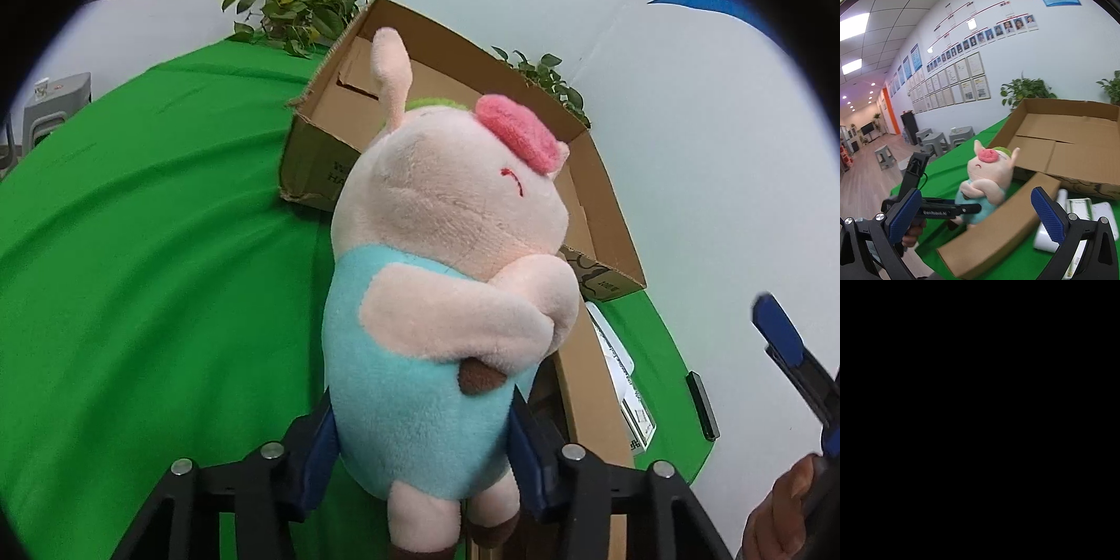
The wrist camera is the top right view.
(1) Give the depth of the surface at <983, 218> relative to the camera. Tell me briefly.
Solution: Along the camera's viewing axis, the surface at <983, 218> is 8 inches out.
(2) Give the depth of the surface at <968, 198> relative to the camera. Tell me briefly.
Solution: Along the camera's viewing axis, the surface at <968, 198> is 9 inches out.
(3) Give the depth of the surface at <967, 198> relative to the camera. Tell me briefly.
Solution: Along the camera's viewing axis, the surface at <967, 198> is 9 inches out.
